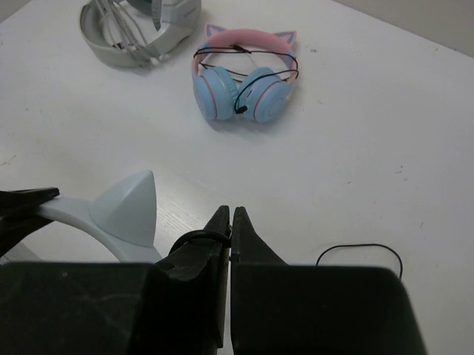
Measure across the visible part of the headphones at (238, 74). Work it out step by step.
Real size ~ 16.6 cm
Endpoints: (192, 70), (294, 79)
Size in pixels = sqrt((294 - 192)**2 + (79 - 70)**2) = 102 px
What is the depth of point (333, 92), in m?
0.51
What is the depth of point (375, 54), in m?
0.54
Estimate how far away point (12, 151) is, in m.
0.47
